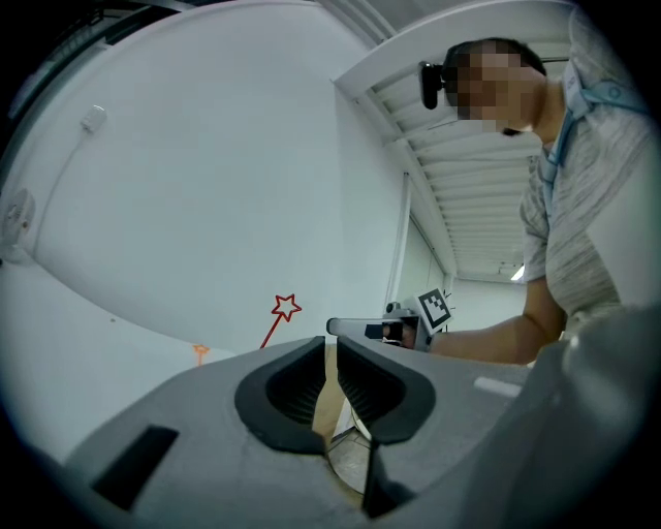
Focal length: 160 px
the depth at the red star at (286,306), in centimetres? 65.2 cm or so.
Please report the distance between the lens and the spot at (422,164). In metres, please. Around 1.516 m.
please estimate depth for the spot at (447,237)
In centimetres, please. It's roughly 257.7 cm from the lens.
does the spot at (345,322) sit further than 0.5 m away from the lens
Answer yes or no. no
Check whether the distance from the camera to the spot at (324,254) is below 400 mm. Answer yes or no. no
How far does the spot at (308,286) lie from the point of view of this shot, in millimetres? Somewhere near 726 mm.
